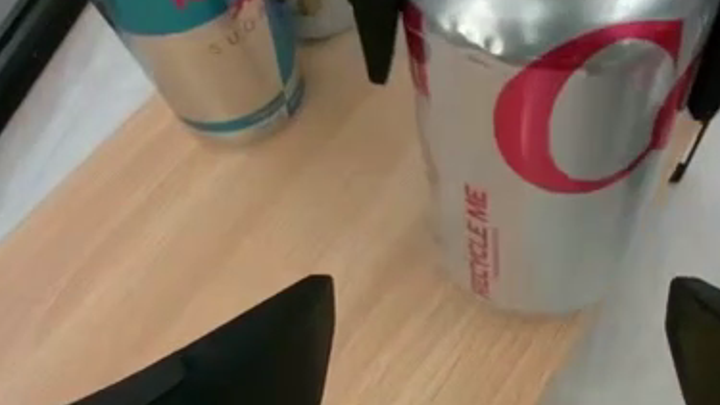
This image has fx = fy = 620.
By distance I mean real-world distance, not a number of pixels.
Question: If I drew a straight line from the spot at pixel (507, 238) to the spot at pixel (118, 181), how long would it be?
Answer: ~165 millimeters

Question: If I drew a straight line from the spot at pixel (358, 146) to the spot at pixel (409, 265), how long would it be?
Answer: ~53 millimeters

Question: If I drew a straight line from the spot at pixel (482, 62) to the spot at pixel (162, 177), how long would it be?
Answer: ~172 millimeters

